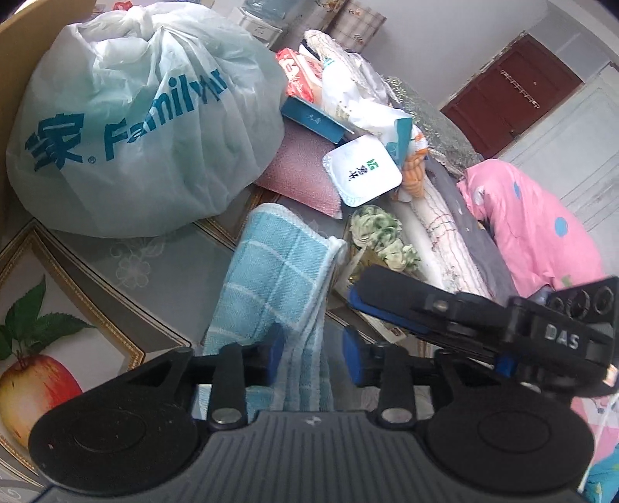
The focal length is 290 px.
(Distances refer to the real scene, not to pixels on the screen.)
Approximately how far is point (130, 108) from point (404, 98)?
2.123 feet

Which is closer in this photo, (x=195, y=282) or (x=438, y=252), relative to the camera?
(x=195, y=282)

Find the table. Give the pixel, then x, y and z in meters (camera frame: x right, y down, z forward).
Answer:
(128, 267), at (-0.108, 0.002, 0.145)

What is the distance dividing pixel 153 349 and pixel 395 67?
7.690 ft

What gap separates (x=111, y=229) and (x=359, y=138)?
232mm

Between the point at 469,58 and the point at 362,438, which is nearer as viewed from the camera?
the point at 362,438

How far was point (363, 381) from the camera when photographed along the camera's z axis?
0.094 metres

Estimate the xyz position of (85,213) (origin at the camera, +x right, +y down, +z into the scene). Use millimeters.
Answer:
(-111, -25, 108)

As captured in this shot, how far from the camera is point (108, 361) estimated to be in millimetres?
114

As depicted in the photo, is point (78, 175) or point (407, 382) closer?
point (407, 382)

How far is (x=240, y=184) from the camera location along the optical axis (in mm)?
192

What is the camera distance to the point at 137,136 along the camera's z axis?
0.109 meters

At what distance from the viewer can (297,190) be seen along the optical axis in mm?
243

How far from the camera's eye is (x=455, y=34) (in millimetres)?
1526

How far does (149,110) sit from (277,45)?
5.625 ft

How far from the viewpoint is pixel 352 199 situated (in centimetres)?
26.4

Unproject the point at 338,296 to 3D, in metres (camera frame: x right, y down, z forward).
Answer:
(0.022, 0.028, 0.242)

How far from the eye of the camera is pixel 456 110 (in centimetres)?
220.2
